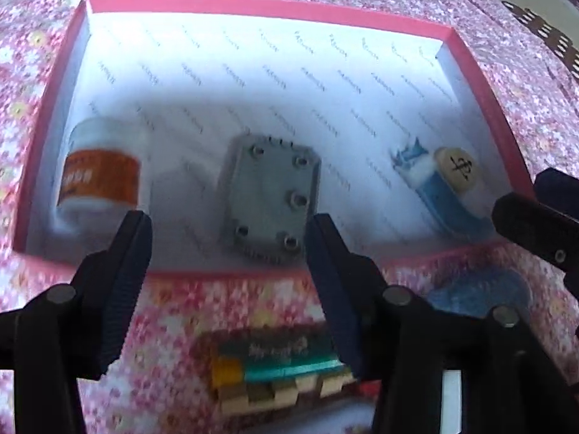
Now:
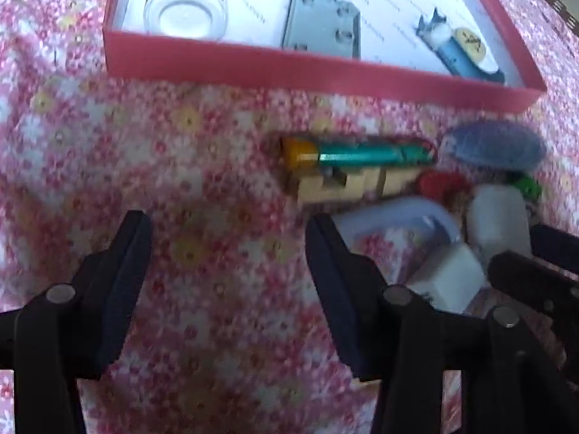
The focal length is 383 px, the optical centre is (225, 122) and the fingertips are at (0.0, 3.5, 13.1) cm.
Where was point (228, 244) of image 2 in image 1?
out of view
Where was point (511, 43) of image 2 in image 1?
[507, 154]
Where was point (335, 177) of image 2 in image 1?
[265, 389]
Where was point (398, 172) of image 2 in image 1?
[336, 377]
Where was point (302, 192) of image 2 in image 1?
[226, 408]
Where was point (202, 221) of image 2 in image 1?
[131, 425]
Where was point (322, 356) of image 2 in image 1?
out of view
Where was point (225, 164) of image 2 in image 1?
[153, 371]
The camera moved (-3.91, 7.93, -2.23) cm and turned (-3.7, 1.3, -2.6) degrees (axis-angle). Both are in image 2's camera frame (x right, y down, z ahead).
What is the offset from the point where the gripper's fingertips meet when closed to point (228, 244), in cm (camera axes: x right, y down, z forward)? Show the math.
In image 1: out of view, so can't triangulate
Estimated depth: about 14.7 cm
Right of the camera = (x - centre x) * depth / focal length = (228 - 225) * 14.7 / 383 = 0.1 cm
Down from the camera = (y - centre y) * depth / focal length = (244 - 122) * 14.7 / 383 = 4.7 cm
From the fingertips = (right, down, depth) - fingertips = (0.1, 4.7, 14.7) - (0.0, 3.5, 13.1) = (0.1, 1.2, 1.6) cm
Would closing now pinch that exact spot? maybe
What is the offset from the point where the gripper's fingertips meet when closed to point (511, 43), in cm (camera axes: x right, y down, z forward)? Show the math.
In image 1: (507, 154)
Lens distortion: too large to triangulate
Estimated depth: about 22.7 cm
Right of the camera: about 21.9 cm
Down from the camera: about -6.0 cm
From the fingertips = (right, down, depth) - fingertips = (21.9, -6.0, 22.7) - (0.0, 3.5, 13.1) = (21.9, -9.5, 9.6) cm
Would closing now pinch that exact spot? no
